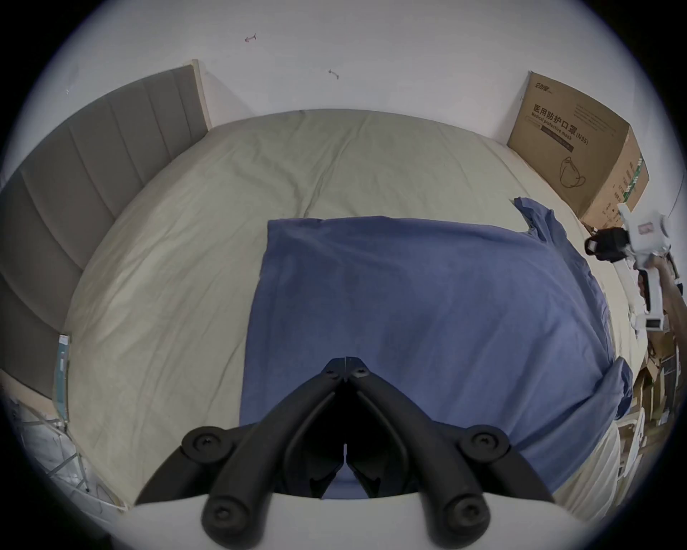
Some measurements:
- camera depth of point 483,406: 0.130 m
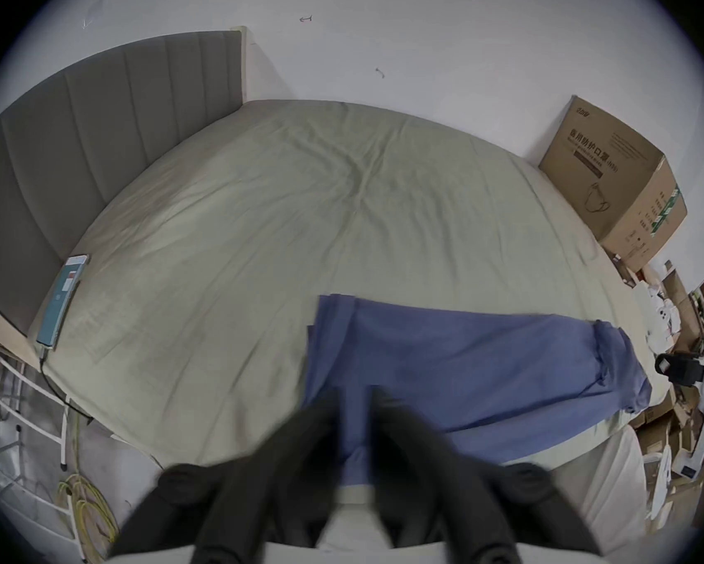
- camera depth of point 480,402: 0.197 m
